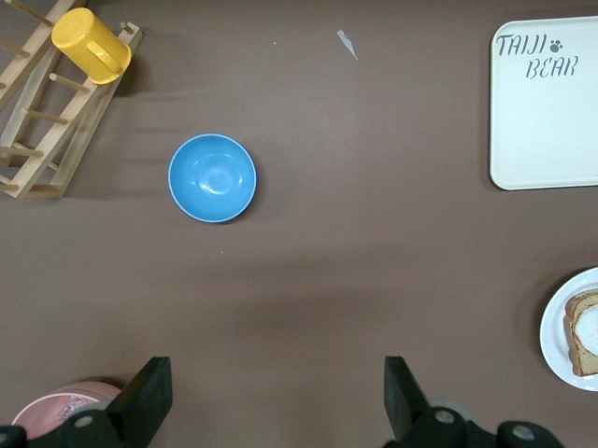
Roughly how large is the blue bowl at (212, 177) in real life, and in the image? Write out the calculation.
True span ≈ 13.5 cm
Edge pixels: (181, 146), (243, 209)
Apparent span = sqrt((243 - 181)^2 + (209 - 146)^2) = 88 px
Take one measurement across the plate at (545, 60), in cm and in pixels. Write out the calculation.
True span ≈ 26.4 cm
Edge pixels: (543, 20), (543, 187)
Apparent span = 187 - 20 = 167 px
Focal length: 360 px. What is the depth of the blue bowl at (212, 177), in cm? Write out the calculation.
Depth = focal length * true span / apparent span = 360 * 13.5 / 88 = 55.2 cm
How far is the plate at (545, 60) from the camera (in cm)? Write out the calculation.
Depth = focal length * true span / apparent span = 360 * 26.4 / 167 = 56.9 cm
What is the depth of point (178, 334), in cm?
63.7
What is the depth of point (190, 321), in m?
0.634
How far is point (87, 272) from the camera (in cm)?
62.1
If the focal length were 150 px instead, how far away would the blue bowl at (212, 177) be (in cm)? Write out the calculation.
Depth = focal length * true span / apparent span = 150 * 13.5 / 88 = 23.0 cm
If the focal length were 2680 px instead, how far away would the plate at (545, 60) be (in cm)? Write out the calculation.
Depth = focal length * true span / apparent span = 2680 * 26.4 / 167 = 423.7 cm
